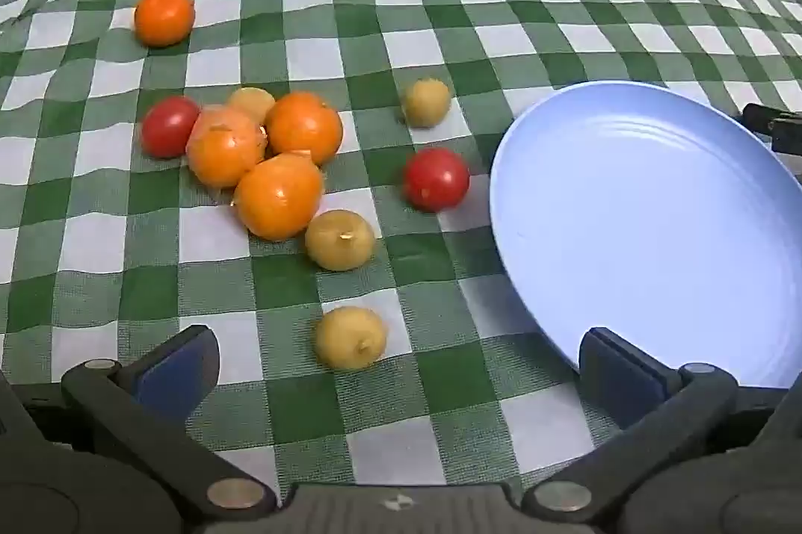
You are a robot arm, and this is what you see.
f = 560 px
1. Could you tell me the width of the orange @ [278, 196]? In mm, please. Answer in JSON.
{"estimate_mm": 41}
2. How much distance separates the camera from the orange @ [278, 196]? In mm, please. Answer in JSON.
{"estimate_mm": 237}
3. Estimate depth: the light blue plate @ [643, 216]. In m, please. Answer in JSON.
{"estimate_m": 0.27}
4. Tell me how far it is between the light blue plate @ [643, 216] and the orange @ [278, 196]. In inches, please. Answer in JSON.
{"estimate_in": 7}
